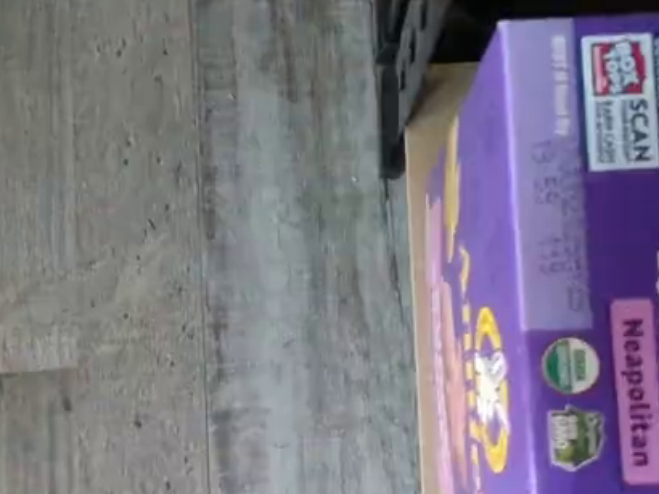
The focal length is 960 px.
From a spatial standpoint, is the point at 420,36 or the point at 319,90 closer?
the point at 420,36

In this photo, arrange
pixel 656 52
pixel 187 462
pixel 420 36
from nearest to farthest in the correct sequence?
pixel 656 52 → pixel 420 36 → pixel 187 462

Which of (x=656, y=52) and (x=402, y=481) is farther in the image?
(x=402, y=481)

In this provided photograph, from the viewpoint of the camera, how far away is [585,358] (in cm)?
17.0

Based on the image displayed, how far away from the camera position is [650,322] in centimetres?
17.0

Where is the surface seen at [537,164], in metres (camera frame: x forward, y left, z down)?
(0.174, -0.038, -0.015)

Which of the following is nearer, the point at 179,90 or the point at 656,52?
the point at 656,52

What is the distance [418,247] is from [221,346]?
0.390 ft

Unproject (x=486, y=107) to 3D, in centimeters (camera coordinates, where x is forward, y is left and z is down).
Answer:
(19.7, -3.2, -2.9)

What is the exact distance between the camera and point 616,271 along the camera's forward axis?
17.1 cm

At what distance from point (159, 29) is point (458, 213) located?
261 millimetres

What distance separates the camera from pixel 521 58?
17.7 cm

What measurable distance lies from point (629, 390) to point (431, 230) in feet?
0.524

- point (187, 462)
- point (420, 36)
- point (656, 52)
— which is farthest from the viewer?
point (187, 462)

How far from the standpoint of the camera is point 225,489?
43.2 centimetres

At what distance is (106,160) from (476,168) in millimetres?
274

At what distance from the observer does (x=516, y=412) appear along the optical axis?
17.7 centimetres

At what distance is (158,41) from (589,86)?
31.6cm

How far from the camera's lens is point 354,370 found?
1.446 ft

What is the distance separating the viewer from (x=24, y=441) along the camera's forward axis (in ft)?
1.419

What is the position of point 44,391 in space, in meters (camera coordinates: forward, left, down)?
(0.435, 0.127, 0.065)

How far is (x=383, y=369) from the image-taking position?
0.441 meters

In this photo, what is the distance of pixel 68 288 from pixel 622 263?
32.0 cm
